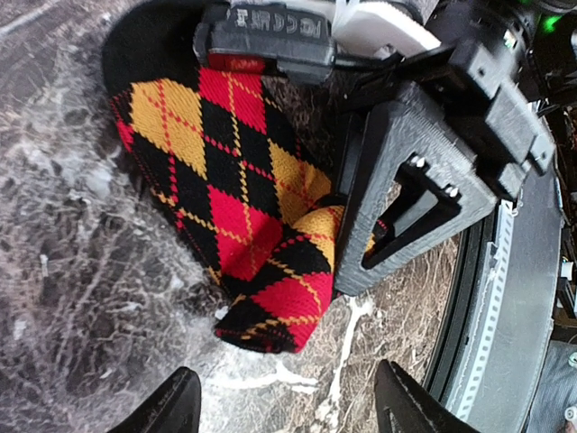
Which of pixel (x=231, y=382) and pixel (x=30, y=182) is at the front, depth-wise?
pixel (x=30, y=182)
